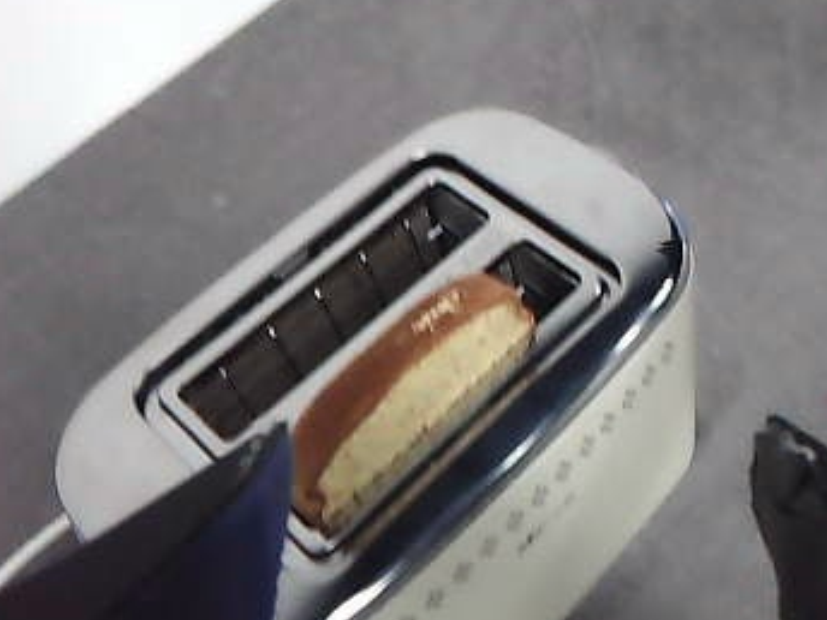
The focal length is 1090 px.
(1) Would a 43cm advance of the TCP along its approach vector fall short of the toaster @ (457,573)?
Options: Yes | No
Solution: No
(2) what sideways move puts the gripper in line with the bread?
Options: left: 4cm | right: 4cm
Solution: left: 4cm
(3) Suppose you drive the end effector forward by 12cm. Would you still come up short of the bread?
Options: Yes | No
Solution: Yes
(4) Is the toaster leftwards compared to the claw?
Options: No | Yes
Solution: Yes
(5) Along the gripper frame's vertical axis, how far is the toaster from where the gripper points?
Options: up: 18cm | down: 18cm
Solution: down: 18cm
